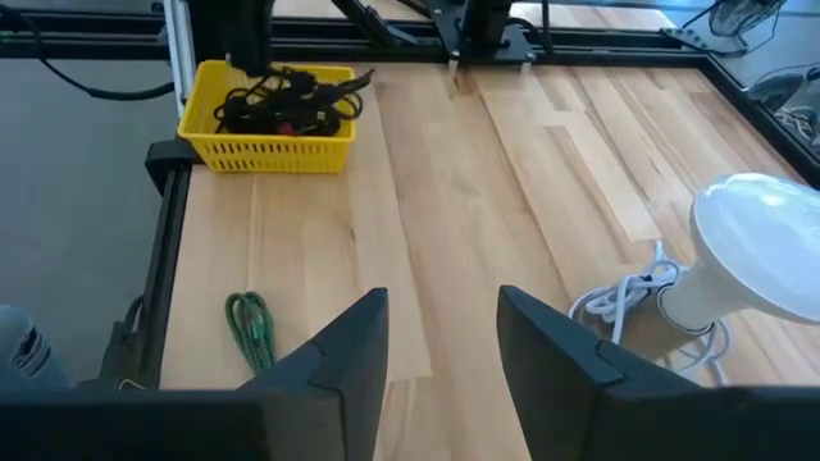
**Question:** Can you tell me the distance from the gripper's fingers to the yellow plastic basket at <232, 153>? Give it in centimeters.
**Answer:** 33.4 cm

